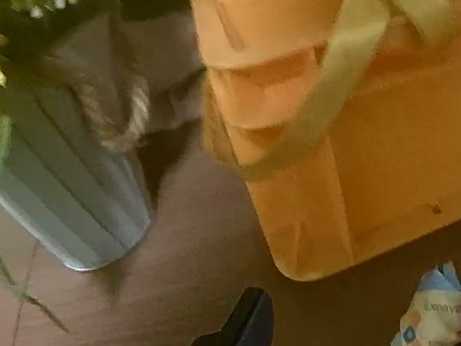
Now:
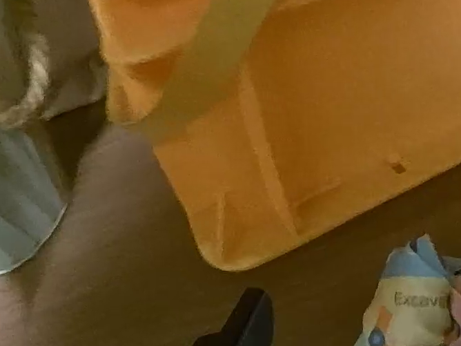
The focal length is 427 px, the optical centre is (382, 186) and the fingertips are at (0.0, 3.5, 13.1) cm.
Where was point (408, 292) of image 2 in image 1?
[434, 301]
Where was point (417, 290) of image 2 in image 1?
[441, 300]
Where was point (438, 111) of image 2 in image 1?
out of view
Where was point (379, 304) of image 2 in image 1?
[413, 310]
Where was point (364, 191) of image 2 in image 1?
[408, 226]
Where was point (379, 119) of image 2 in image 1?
[423, 172]
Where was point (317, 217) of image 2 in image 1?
[370, 244]
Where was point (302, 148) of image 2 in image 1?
[363, 191]
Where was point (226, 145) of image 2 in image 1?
[304, 186]
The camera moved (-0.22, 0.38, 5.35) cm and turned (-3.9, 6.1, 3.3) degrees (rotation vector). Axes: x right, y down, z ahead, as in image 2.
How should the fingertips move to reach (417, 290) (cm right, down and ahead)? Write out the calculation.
Same point in image 1: (441, 300)
Lens distortion: too large to triangulate
Estimated depth ≈ 12.7 cm
Right of the camera = (x − centre x) × depth ÷ focal length = (417 − 382) × 12.7 ÷ 427 = 1.0 cm
Down from the camera = (y − centre y) × depth ÷ focal length = (290 − 186) × 12.7 ÷ 427 = 3.1 cm
Offset = (right, down, depth) − fingertips = (1.0, 3.1, 12.7) − (0.0, 3.5, 13.1) = (1.0, -0.4, -0.4) cm
Between the fingers? yes
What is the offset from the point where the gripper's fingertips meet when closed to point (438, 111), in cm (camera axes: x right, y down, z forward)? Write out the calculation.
Same point in image 1: out of view, so can't triangulate
Estimated depth ≈ 20.3 cm
Right of the camera = (x − centre x) × depth ÷ focal length = (438 − 382) × 20.3 ÷ 427 = 2.7 cm
Down from the camera = (y − centre y) × depth ÷ focal length = (111 − 186) × 20.3 ÷ 427 = -3.6 cm
Offset = (right, down, depth) − fingertips = (2.7, -3.6, 20.3) − (0.0, 3.5, 13.1) = (2.7, -7.1, 7.2) cm
Between the fingers? no
